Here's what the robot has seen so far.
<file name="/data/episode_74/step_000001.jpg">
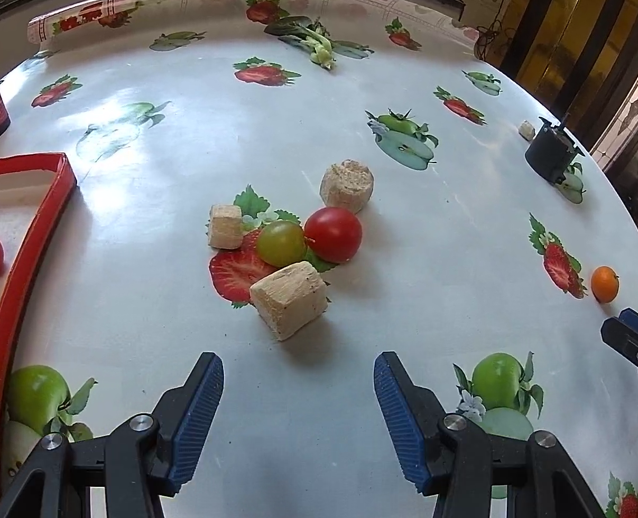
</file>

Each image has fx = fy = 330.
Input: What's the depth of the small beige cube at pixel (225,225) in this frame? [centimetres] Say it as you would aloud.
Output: Seventeen centimetres
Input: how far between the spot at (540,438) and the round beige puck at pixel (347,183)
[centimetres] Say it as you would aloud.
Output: Seventeen centimetres
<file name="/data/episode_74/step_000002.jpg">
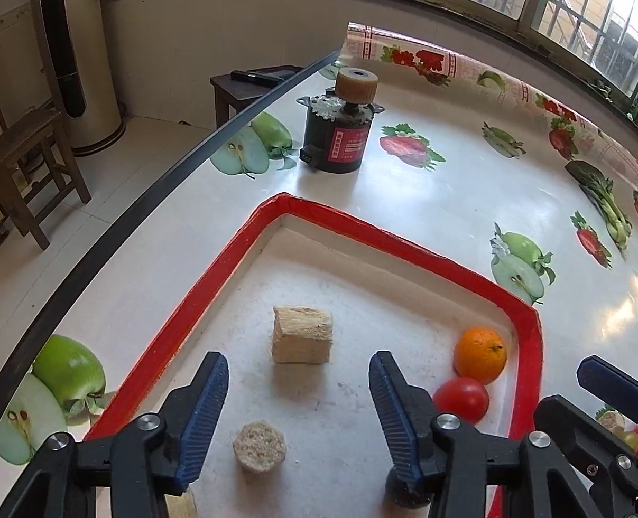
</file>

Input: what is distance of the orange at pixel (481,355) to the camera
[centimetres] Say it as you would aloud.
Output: Sixteen centimetres
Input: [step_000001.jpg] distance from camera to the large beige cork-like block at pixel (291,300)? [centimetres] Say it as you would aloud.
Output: Fifteen centimetres
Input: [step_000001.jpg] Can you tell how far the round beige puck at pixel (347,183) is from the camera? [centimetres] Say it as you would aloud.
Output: Twenty centimetres
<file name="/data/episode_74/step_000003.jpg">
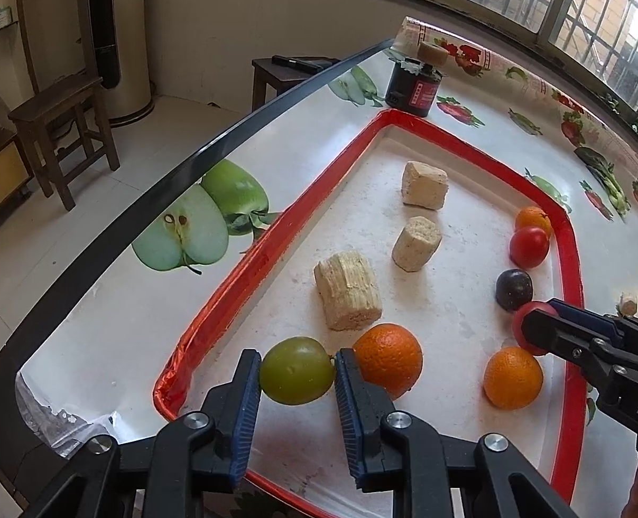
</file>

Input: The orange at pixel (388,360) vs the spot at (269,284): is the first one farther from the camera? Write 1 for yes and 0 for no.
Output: 0
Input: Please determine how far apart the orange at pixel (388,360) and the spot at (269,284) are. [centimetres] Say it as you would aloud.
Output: Eight centimetres
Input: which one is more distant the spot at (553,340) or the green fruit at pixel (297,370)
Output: The spot at (553,340)
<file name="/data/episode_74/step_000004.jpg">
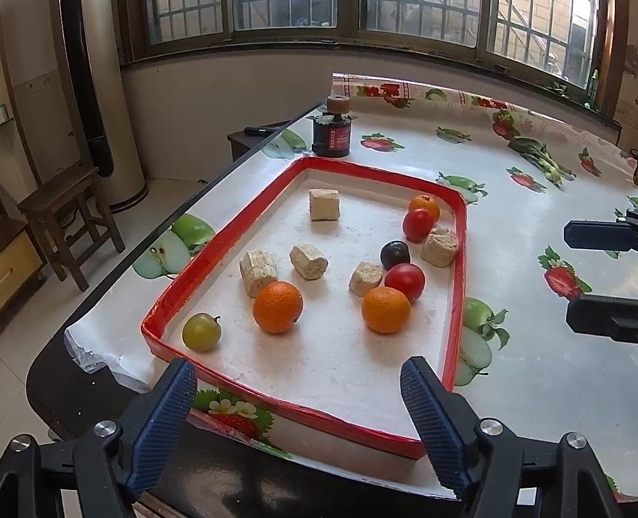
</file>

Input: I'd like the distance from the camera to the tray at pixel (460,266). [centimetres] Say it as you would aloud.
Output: Twenty-six centimetres
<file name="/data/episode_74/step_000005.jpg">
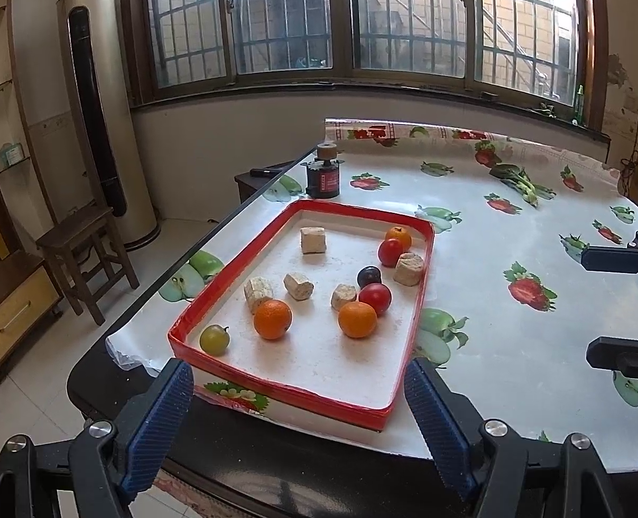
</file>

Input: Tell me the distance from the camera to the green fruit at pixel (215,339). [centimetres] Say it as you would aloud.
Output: Twenty-seven centimetres
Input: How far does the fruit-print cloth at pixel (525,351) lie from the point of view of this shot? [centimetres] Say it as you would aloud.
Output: Twenty-seven centimetres
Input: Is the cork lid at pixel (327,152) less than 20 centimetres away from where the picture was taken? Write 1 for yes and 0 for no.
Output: 0
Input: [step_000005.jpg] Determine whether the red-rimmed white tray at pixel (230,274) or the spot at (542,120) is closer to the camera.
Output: The red-rimmed white tray at pixel (230,274)
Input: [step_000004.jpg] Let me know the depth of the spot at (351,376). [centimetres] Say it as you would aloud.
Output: Twenty-one centimetres
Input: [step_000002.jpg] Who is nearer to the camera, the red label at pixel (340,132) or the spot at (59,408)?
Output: The spot at (59,408)
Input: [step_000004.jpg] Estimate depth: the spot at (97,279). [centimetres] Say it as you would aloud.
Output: One hundred thirty centimetres
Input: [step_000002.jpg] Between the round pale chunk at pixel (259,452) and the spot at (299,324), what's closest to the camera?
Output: The round pale chunk at pixel (259,452)
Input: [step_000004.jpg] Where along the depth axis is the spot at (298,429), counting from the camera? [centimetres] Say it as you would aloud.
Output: Seventeen centimetres
